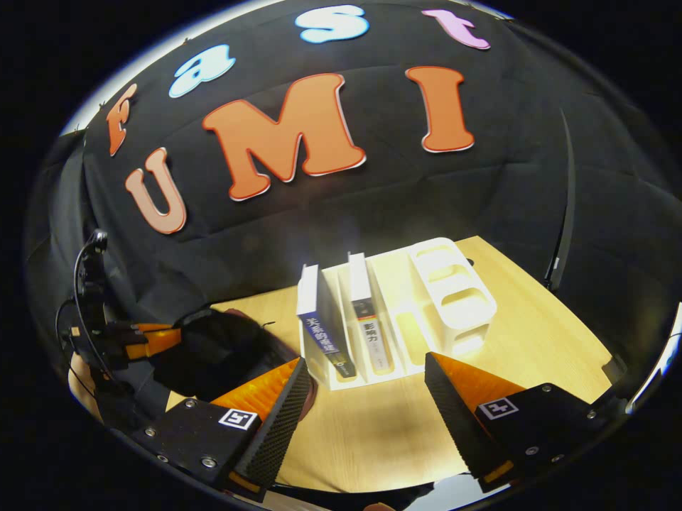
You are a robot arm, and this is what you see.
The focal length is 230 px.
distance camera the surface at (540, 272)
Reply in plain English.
The depth is 73.5 centimeters.

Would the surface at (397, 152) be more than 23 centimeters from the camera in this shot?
yes

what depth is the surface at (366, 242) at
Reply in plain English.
It's 68.8 centimeters away.

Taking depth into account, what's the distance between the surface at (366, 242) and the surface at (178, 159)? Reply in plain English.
Around 62.3 centimeters.

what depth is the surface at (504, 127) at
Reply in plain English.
That's 43.7 centimeters.

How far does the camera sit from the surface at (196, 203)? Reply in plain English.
Estimated at 53.6 centimeters.

